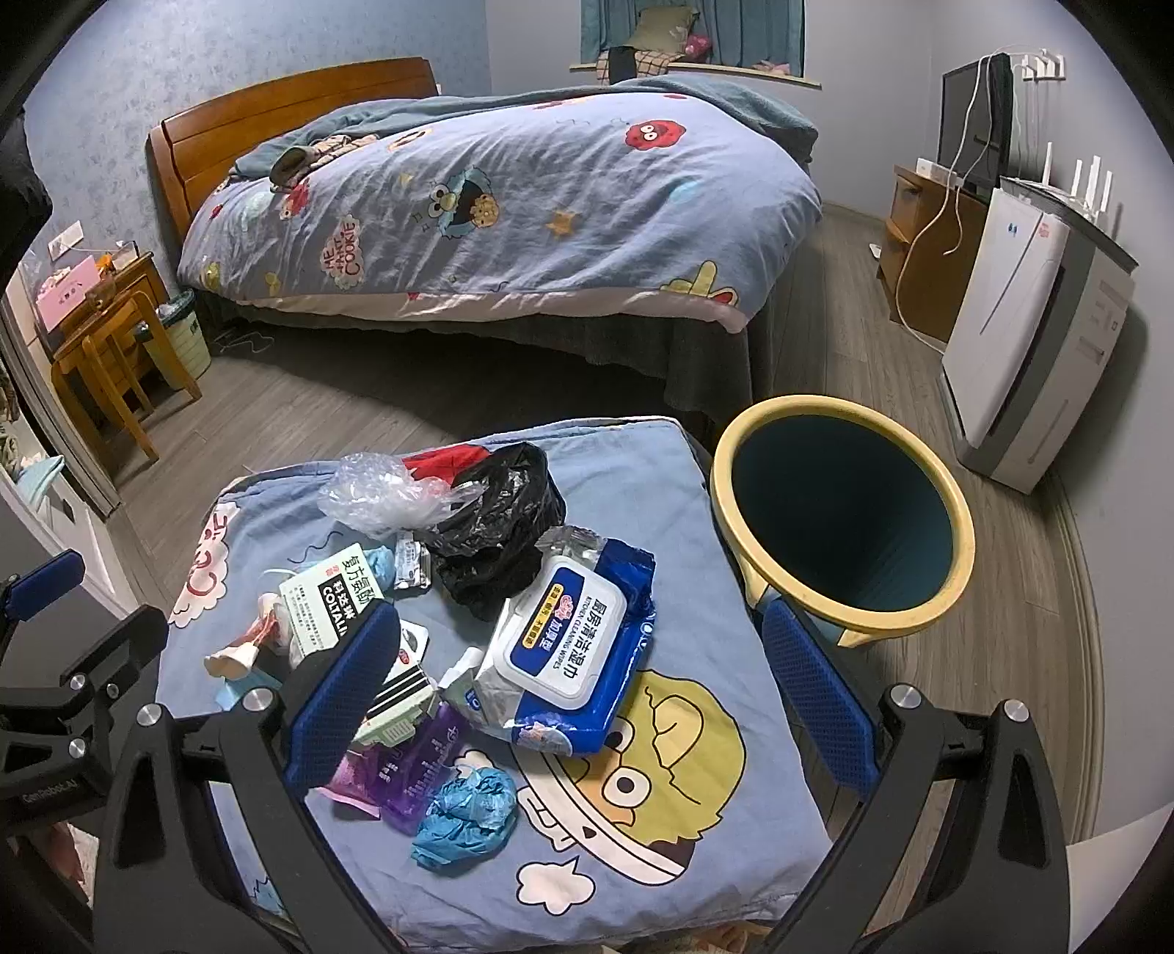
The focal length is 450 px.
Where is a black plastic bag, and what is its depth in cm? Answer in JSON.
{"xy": [486, 558], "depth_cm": 28.1}
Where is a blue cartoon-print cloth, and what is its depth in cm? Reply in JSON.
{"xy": [690, 820], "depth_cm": 20.7}
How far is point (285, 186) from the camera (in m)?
0.78
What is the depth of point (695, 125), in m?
0.43
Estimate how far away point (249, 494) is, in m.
0.39
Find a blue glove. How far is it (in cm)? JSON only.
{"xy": [470, 816], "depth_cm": 19.4}
